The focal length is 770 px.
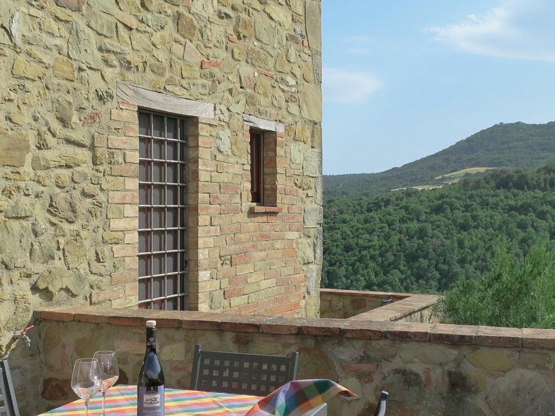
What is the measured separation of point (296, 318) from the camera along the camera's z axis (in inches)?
161

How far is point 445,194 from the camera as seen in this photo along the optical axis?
20340 mm

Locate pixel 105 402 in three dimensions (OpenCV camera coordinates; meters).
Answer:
(-0.70, 0.79, 3.04)

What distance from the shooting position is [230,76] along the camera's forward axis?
673 centimetres

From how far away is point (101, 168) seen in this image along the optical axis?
515 centimetres

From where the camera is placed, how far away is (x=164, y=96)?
19.1 feet

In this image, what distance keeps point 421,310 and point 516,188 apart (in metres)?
13.6

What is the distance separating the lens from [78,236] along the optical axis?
4.96 metres

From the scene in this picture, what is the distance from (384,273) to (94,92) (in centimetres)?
1148

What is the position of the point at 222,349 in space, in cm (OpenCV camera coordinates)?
(-30, 78, 415)

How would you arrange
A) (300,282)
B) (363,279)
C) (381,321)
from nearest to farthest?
1. (381,321)
2. (300,282)
3. (363,279)

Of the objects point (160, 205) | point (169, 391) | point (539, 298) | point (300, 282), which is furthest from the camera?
point (539, 298)

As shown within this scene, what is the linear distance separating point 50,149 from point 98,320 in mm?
1128

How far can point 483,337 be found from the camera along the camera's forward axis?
3.73m

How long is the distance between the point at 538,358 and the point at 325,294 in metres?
5.93

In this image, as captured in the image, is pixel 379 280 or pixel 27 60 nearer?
pixel 27 60

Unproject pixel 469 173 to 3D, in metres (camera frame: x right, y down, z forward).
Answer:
(6.67, -1.18, 26.89)

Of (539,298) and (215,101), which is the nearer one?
(215,101)

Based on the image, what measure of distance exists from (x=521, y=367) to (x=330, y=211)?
15590mm

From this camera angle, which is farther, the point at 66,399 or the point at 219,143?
the point at 219,143

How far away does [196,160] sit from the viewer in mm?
6249

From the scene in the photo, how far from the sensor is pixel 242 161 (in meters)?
6.91

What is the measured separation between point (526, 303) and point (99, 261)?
29.2 ft
